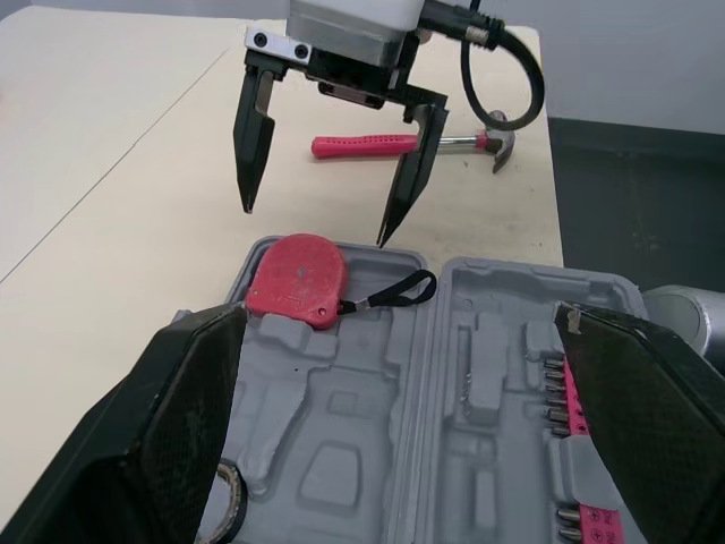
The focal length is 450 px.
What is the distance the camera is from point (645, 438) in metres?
0.070

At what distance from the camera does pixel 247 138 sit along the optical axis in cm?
21.8

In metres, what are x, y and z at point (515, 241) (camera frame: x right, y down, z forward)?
(0.109, -0.023, 0.324)

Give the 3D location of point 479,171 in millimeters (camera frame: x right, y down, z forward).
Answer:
(97, -87, 381)

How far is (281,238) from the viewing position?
0.973 ft

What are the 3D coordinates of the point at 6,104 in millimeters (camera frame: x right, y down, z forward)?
(-408, -191, 495)

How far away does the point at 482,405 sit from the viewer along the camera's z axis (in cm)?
22.4

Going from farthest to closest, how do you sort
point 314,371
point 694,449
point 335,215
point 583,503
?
point 335,215, point 314,371, point 583,503, point 694,449

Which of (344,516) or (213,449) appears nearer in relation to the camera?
(213,449)

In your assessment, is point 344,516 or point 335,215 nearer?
point 344,516

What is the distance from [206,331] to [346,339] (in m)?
0.192

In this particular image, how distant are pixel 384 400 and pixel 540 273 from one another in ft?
0.410

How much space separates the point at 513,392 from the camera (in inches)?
9.28

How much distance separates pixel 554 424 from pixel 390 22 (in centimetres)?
20.0

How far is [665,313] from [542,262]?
0.406 feet

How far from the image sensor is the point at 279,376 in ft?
0.806

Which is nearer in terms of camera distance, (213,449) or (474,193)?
(213,449)

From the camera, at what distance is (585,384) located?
0.090 meters

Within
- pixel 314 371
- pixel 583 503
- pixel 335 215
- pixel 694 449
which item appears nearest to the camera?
pixel 694 449

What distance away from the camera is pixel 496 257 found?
31.5 centimetres

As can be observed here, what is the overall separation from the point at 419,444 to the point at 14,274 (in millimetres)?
315

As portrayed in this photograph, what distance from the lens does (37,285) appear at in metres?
0.314

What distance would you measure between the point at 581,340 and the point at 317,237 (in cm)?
21.8
